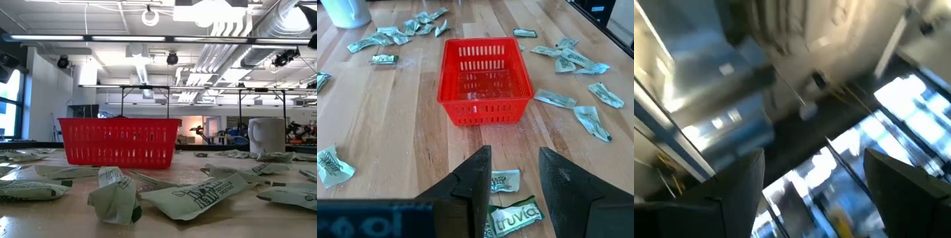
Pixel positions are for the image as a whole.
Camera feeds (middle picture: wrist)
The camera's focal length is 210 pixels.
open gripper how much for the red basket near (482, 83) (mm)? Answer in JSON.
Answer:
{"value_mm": 114}
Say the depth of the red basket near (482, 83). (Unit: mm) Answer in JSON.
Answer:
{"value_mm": 355}
